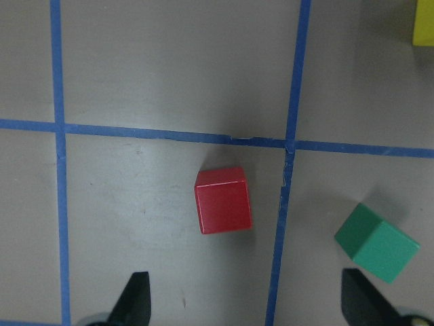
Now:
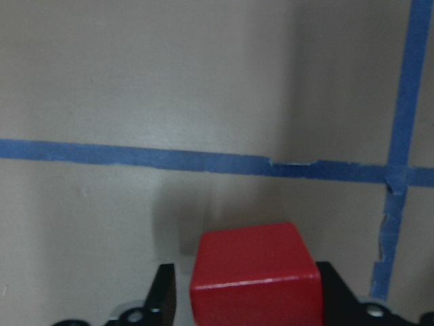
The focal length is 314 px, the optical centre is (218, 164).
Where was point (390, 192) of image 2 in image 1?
[287, 152]
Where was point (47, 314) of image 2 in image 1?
[118, 215]
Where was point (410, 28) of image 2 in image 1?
[293, 77]
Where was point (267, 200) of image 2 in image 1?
[229, 156]
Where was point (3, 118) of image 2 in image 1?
[102, 116]
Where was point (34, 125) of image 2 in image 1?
[117, 119]
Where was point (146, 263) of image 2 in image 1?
[170, 188]
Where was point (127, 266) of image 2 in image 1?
[160, 189]
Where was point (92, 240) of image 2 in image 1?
[144, 176]
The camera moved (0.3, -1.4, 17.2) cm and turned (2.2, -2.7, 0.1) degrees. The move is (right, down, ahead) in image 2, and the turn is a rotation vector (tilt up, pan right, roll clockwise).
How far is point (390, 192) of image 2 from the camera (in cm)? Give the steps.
Match in image 1: (287, 152)
Lens distortion: small
Without the rotation = (287, 152) rotated by (-2.2, 2.7, -0.1) degrees = (303, 164)
Shift in x = 303 - 390 = -87 px
Pixels from centre = 303 - 218 = 85 px
Depth = (focal length × move right - pixels from centre × move ahead) / shift = (314 × 0.3 - 85 × 17.2) / (-87) = (94.2 - 1462) / (-87) = -1367.8 / (-87) = 15.7 cm
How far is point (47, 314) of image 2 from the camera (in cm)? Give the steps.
Match in image 1: (118, 215)
Lens distortion: small
Without the rotation = (118, 215) rotated by (-2.2, 2.7, -0.1) degrees = (134, 227)
Shift in x = 134 - 47 = 87 px
Pixels from centre = 134 - 218 = -84 px
Depth = (focal length × move right - pixels from centre × move ahead) / shift = (314 × 0.3 - (-84) × 17.2) / 87 = (94.2 - (-1444.8)) / 87 = 1539 / 87 = 17.7 cm
